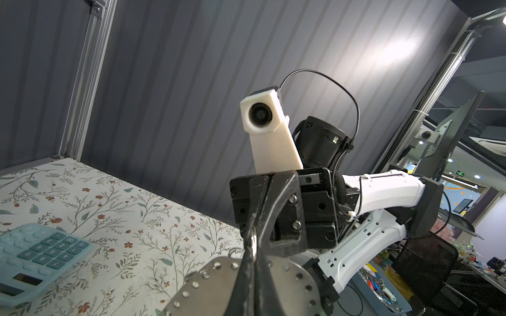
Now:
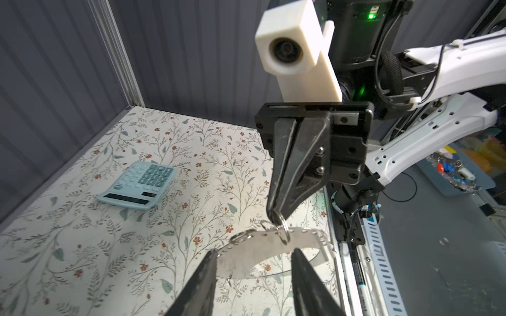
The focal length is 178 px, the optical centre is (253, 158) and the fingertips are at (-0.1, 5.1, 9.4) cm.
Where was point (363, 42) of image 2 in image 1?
[325, 153]
